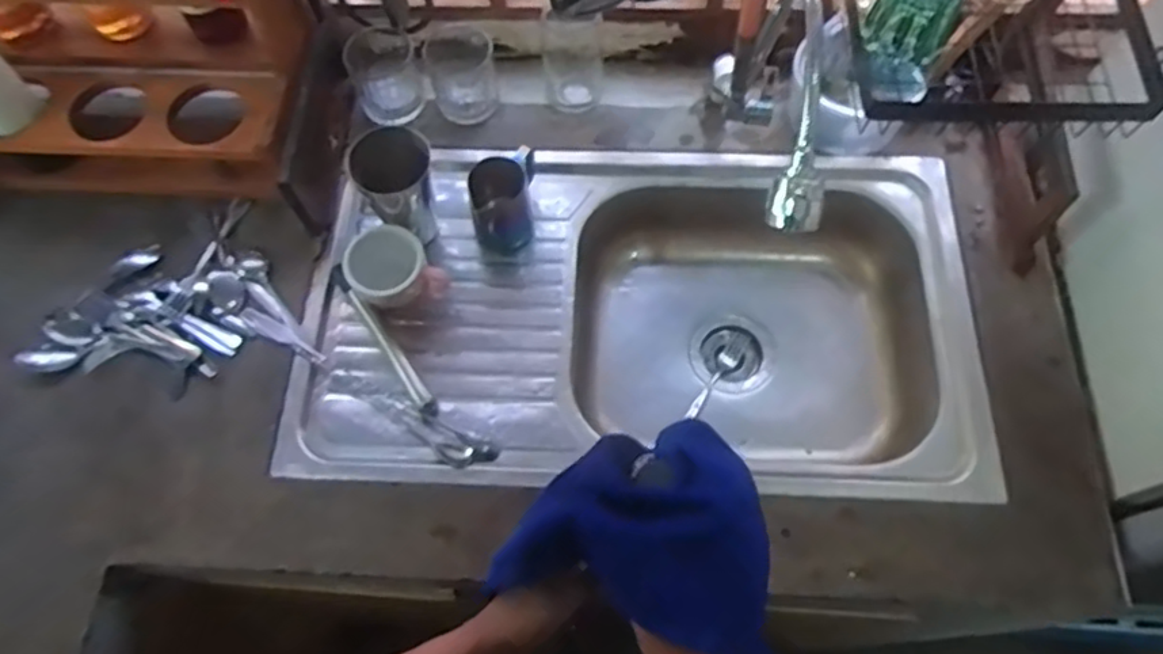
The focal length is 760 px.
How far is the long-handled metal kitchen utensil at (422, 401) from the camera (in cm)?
84.7
